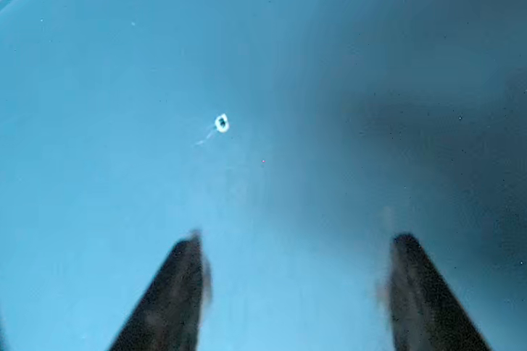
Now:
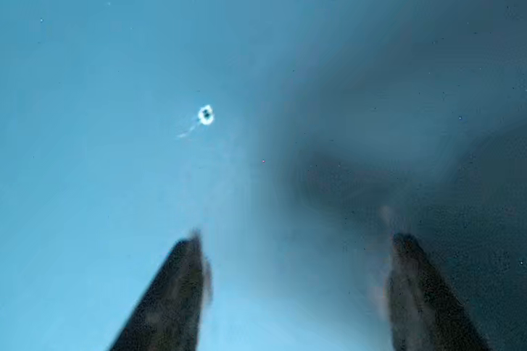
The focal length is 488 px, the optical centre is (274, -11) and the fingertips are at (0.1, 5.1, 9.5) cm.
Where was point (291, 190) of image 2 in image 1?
[295, 190]
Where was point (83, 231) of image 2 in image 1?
[108, 231]
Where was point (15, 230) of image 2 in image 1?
[47, 232]
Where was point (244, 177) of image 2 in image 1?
[254, 179]
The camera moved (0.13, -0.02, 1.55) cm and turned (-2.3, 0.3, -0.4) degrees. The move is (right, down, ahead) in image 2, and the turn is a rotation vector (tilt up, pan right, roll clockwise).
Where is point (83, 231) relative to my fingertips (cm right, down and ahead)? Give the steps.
In image 1: (108, 231)
Lens distortion: small
Corrected for the turn = (108, 231) rotated by (2.3, -0.3, 0.4) degrees = (107, 206)
Disparity in y = 206 - 231 = -25 px
Pixels from centre = 206 - (-11) = 217 px
Depth = (focal length · move down - pixels from centre · move ahead) / disparity = (488 · (-0.02) - 217 · 1.55) / (-25) = (-9.76 - 336.35) / (-25) = -346.11 / (-25) = 13.8 cm
Right of the camera ≈ -5.4 cm
Down from the camera ≈ 6.4 cm
From the fingertips = (right, down, depth) - fingertips = (-5.4, 6.4, 13.8) - (0.1, 5.1, 9.5) = (-5.5, 1.3, 4.3) cm
Is that point where the fingertips would close? no
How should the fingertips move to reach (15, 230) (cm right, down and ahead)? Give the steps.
In image 1: (47, 232)
Lens distortion: small
Corrected for the turn = (47, 232) rotated by (2.3, -0.3, 0.4) degrees = (47, 207)
Disparity in x = 47 - 15 = 32 px
Pixels from centre = 47 - 274 = -227 px
Depth = (focal length · move right - pixels from centre · move ahead) / disparity = (488 · 0.13 - (-227) · 1.55) / 32 = (63.44 - (-351.85)) / 32 = 415.29 / 32 = 13.0 cm
Right of the camera ≈ -6.9 cm
Down from the camera ≈ 6.0 cm
From the fingertips = (right, down, depth) - fingertips = (-6.9, 6.0, 13.0) - (0.1, 5.1, 9.5) = (-7.0, 0.9, 3.5) cm
Is that point where the fingertips would close? no
